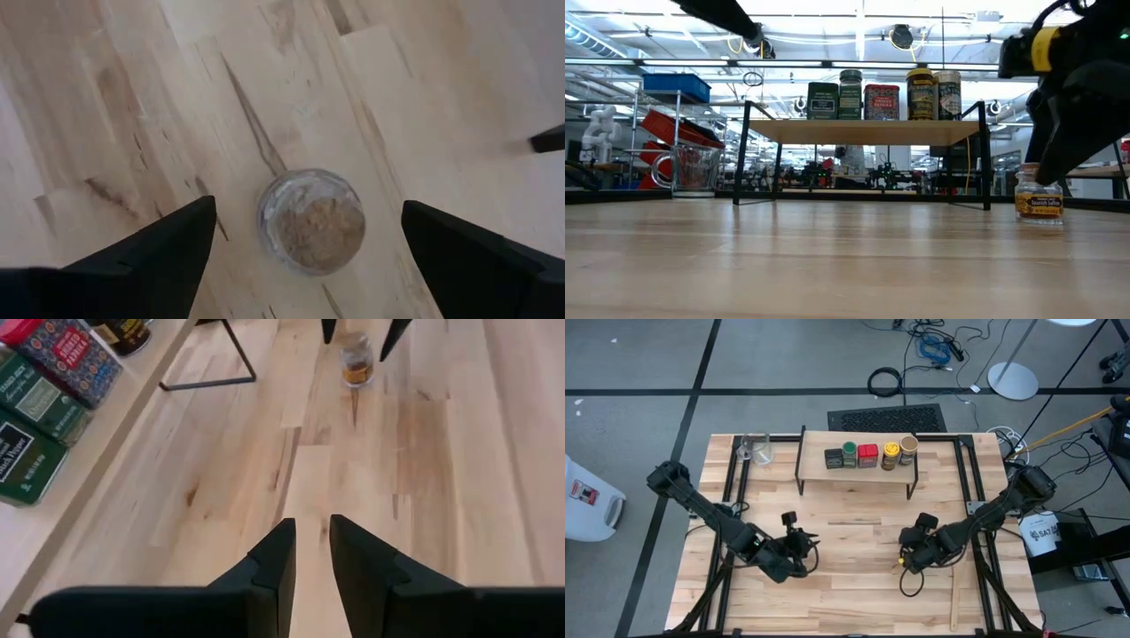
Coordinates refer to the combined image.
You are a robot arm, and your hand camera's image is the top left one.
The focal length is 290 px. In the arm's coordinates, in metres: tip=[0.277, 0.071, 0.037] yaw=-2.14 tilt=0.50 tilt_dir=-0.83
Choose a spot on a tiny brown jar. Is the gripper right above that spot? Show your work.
Tiny brown jar: at (311, 222)
Where the gripper would land: (311, 210)
Error right in the image ~ -0.003 m
Error up in the image ~ -0.003 m
Image right, in the arm's axes = (cos(yaw), sin(yaw)) = (cos(-2.14), sin(-2.14)) = (-0.539, -0.842)
Image up, in the arm's axes = (-sin(yaw), cos(yaw)) = (0.842, -0.539)
Move = error right * image right + error up * image up = -0.003 * (-0.539, -0.842) + (-0.003) * (0.842, -0.539) = (-0.001, 0.004) m
Goal = tip + move = (0.277, 0.071) + (-0.001, 0.004) = (0.276, 0.075) m
Length of the move = sqrt((-0.001)**2 + 0.004**2) = 0.004 m
Lined up (within 0.02 m)? 0.004 < 0.02, so yes
